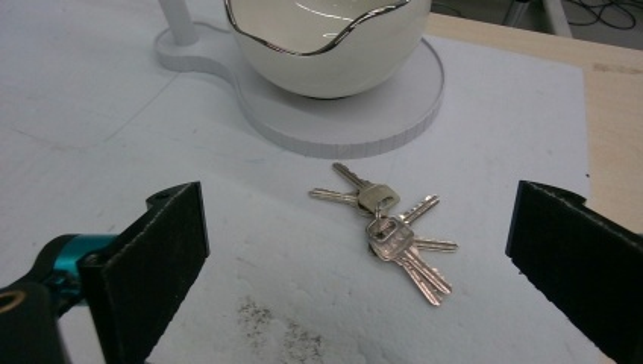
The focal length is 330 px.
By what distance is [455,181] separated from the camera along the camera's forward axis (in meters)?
0.220

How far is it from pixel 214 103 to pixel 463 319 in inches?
9.02

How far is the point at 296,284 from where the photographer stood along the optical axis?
18.2cm

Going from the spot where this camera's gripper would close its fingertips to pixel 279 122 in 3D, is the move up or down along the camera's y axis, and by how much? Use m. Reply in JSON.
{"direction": "up", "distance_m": 0.049}

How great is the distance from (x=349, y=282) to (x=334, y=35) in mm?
190

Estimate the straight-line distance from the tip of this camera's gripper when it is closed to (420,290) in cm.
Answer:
9.5

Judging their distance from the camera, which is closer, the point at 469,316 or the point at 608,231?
the point at 608,231

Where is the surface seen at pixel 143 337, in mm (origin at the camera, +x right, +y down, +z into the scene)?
(-34, 30, 63)

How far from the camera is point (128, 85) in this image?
28.1 centimetres

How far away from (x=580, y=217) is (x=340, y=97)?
19.5 cm

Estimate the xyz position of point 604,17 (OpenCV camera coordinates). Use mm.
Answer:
(1180, -684, 1367)

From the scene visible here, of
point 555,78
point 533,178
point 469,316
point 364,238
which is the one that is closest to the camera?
point 469,316

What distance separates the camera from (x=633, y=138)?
0.259 m

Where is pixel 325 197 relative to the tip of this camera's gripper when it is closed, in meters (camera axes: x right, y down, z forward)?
(-0.006, 0.004, 0.100)

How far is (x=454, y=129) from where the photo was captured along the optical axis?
24.6cm

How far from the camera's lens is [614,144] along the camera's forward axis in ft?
0.841

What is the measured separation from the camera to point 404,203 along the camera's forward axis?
21.0 cm

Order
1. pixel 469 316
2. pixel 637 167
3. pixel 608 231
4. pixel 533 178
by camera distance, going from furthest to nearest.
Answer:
pixel 637 167
pixel 533 178
pixel 469 316
pixel 608 231

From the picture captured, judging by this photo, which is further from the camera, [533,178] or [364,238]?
[533,178]

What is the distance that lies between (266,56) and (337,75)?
44mm

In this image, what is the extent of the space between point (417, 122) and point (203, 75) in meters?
0.185

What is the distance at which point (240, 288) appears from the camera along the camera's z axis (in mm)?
181

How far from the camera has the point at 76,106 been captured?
10.54 inches

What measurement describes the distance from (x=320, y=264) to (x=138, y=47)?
277mm

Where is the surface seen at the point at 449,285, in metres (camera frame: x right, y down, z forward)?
(0.069, 0.056, 0.177)

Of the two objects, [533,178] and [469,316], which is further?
[533,178]

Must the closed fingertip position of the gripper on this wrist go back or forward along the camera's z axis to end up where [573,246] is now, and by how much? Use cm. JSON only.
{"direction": "back", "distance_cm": 3.9}
